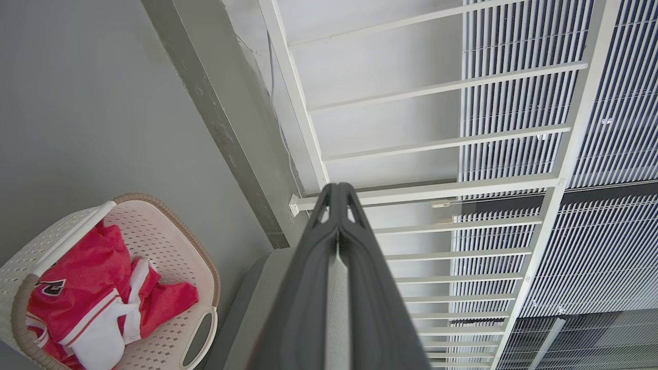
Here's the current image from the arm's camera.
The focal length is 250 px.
Need depth of the spot at <523, 150> from the camera. -> 86.4 centimetres
How far does the camera sit from the spot at <548, 278>? -> 120.9 centimetres
how far apart the spot at <274, 43> and the spot at <523, 150> -> 89.4 centimetres
i need the depth for the spot at <287, 226> -> 99.4 centimetres
What's farther from the viewpoint: the spot at <196, 198> or the spot at <210, 305>? -> the spot at <196, 198>
What's the range from the camera to the spot at <494, 142>? -> 86.3 centimetres
depth of the spot at <274, 43> -> 70.1 centimetres
